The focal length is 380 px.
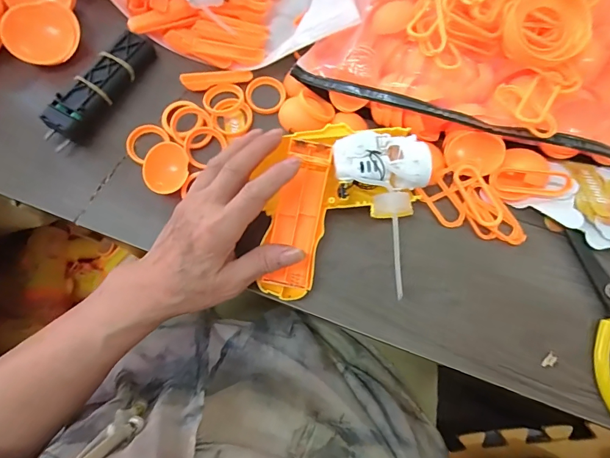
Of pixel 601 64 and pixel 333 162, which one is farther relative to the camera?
pixel 601 64

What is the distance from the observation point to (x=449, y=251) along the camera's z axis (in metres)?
0.312

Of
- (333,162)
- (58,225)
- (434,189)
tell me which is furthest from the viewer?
(58,225)

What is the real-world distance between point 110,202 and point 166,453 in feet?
0.662

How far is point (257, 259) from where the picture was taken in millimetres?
259

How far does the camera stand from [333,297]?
299 mm

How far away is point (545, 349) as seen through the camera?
11.70 inches

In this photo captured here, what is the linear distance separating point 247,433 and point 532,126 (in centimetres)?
31.1

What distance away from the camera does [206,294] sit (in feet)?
0.831

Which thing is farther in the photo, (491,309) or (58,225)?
(58,225)

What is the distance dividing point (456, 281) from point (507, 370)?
7.3 cm

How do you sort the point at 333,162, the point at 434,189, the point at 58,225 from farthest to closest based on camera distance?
the point at 58,225, the point at 434,189, the point at 333,162

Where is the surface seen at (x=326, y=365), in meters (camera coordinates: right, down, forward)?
(0.019, 0.124, 0.348)

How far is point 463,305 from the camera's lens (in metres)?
0.303

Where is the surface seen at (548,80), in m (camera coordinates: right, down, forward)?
(0.190, -0.117, 0.310)

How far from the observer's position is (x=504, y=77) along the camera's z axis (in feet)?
1.094

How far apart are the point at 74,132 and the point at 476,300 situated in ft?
1.139

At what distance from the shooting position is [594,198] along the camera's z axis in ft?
1.047

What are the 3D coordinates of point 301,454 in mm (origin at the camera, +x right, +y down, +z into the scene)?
(-3, 162, 273)

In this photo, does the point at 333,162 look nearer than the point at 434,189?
Yes

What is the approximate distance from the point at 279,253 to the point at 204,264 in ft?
0.166

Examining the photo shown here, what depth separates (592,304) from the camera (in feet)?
1.004

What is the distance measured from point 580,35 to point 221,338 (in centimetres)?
38.7
